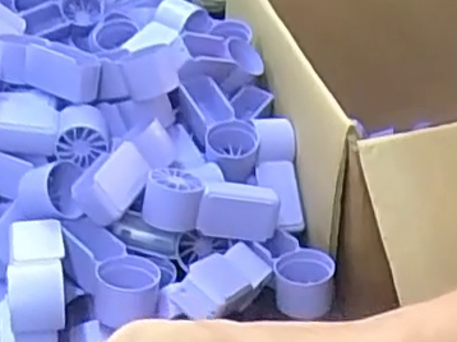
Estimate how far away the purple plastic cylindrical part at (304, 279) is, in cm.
51.0
